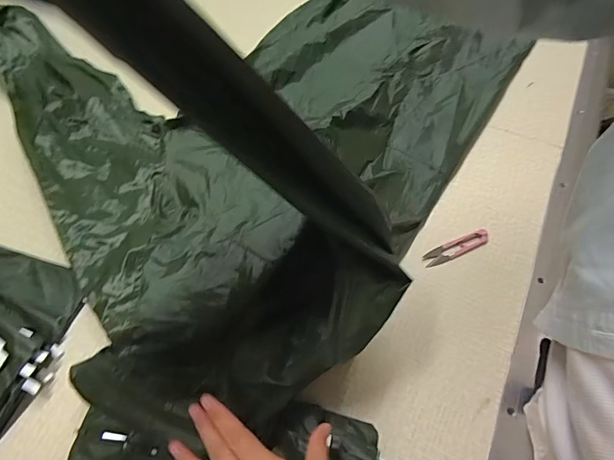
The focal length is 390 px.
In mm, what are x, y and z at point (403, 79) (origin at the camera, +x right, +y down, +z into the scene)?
(184, -286, 738)

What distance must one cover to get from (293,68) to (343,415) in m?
0.630

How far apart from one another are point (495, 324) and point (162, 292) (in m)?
0.438

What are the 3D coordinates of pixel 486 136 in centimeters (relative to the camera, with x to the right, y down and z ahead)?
(31.7, -16.5, 68.4)

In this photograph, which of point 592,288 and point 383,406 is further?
point 383,406

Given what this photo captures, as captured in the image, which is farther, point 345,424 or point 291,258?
point 291,258

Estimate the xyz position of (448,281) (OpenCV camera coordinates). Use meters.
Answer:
(0.195, 0.071, 0.536)

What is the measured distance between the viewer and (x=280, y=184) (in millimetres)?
277

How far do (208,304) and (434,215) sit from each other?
13.96 inches

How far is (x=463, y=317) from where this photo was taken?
0.508m

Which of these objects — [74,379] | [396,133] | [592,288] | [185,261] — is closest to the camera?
[592,288]

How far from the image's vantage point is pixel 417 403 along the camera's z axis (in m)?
0.453

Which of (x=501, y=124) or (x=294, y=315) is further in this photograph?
(x=501, y=124)

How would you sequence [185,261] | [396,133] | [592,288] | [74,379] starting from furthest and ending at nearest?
[396,133]
[185,261]
[74,379]
[592,288]

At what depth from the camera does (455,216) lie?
0.591m

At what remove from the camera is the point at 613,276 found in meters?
0.217

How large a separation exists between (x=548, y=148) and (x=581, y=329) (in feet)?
1.785

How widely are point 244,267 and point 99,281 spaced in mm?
188

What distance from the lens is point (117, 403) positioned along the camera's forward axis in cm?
40.5

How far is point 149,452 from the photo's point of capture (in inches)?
16.41

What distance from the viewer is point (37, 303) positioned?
522mm

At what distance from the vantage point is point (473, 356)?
481 mm

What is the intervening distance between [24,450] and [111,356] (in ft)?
0.487
